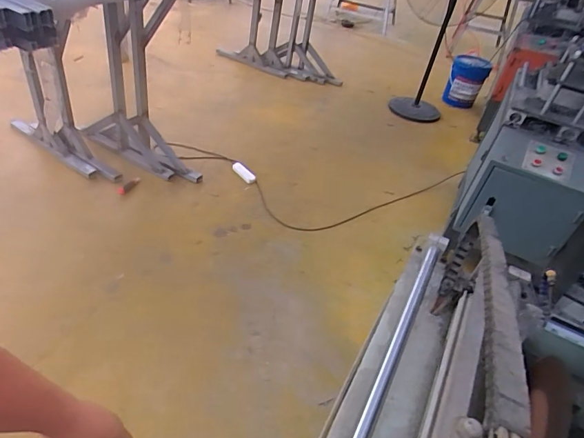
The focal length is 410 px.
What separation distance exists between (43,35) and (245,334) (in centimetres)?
123.6

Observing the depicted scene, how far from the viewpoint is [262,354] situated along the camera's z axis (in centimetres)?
160.7

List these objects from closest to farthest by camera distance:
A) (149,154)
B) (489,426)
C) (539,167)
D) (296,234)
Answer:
(489,426) → (539,167) → (296,234) → (149,154)

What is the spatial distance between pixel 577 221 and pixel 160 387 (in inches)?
60.02

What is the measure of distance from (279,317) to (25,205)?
1.39 metres

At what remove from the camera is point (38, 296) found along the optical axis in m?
1.58

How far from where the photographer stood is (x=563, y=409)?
2.377 feet

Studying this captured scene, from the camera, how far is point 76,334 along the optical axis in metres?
1.50

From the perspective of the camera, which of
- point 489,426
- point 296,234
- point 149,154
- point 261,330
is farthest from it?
point 149,154

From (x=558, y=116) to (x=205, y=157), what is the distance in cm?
181.7

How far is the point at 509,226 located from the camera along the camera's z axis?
1579 millimetres

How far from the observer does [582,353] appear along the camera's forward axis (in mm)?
842

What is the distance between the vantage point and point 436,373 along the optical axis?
804 mm

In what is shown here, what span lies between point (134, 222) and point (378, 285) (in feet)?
4.06

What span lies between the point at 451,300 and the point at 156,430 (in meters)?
1.00

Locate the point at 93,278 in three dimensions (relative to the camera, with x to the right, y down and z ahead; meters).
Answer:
(-0.850, 0.252, 1.725)

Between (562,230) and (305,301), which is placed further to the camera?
(305,301)

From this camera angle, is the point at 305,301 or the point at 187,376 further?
the point at 305,301

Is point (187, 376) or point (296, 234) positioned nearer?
point (187, 376)

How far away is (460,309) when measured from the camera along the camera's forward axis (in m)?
0.89

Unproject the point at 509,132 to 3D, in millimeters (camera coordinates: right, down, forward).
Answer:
(803, -325, 1580)

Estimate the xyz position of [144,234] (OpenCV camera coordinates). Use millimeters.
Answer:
(-731, 74, 2002)

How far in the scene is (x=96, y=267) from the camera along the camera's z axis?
1784mm
